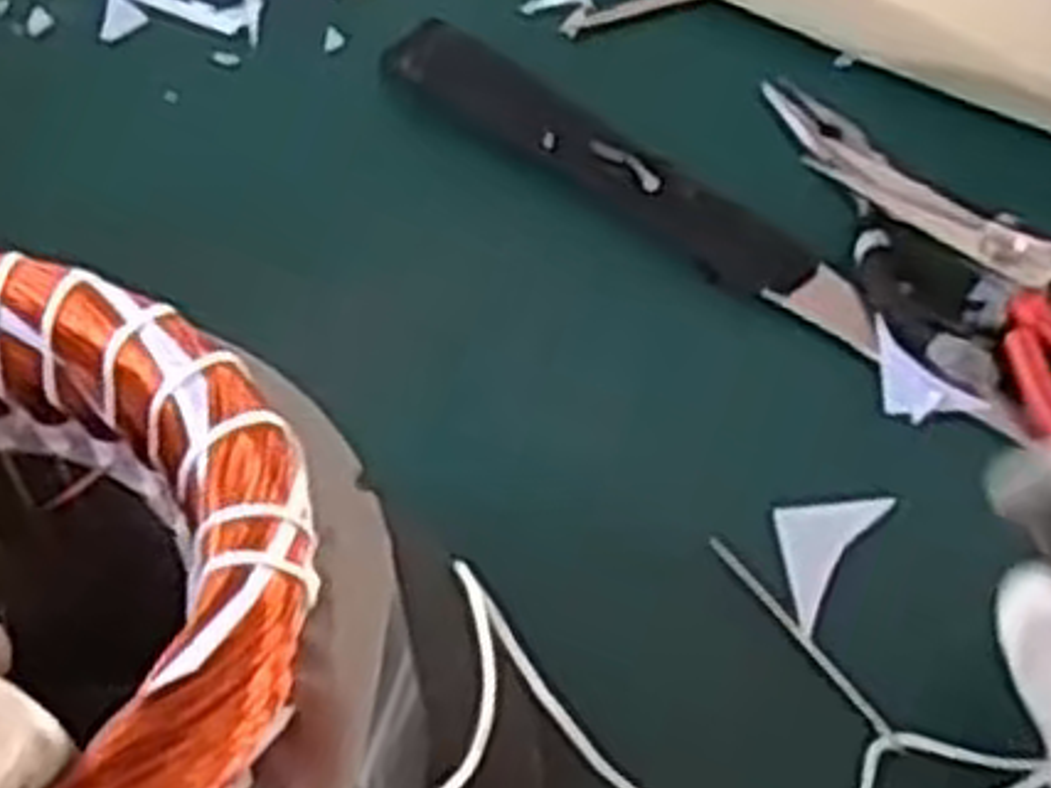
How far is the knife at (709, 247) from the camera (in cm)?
49.8
